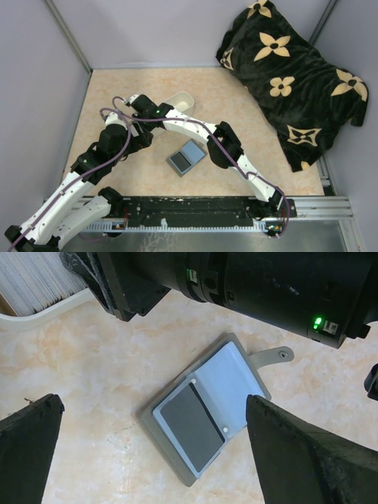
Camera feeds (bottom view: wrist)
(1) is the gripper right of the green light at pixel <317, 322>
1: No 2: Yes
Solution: 1
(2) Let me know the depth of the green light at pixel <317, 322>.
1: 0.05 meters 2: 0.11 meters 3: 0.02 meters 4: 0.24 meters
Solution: 2
